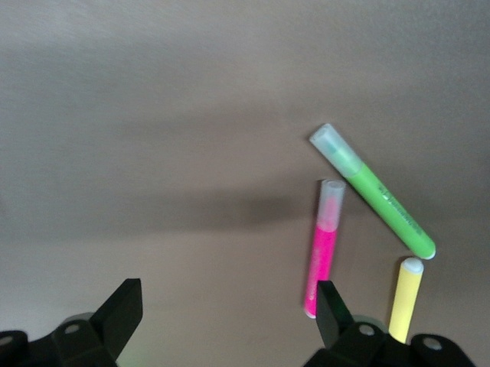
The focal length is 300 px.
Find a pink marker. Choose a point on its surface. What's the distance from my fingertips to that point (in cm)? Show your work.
Where the fingertips would meet: pixel (228, 298), depth ≈ 16.4 cm
Pink marker: pixel (332, 189), depth ≈ 20.6 cm
Ahead = object depth - fingertip depth = 20.6 - 16.4 = 4.2 cm
Right of the fingertips ≈ 7.0 cm
Down from the fingertips ≈ -6.1 cm
Total distance = √(ahead² + right² + down²) = √(4.2² + 7.0² + (-6.1)²) = 10.2 cm
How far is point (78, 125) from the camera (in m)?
0.201
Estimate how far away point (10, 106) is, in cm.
19.8
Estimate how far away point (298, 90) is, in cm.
18.1
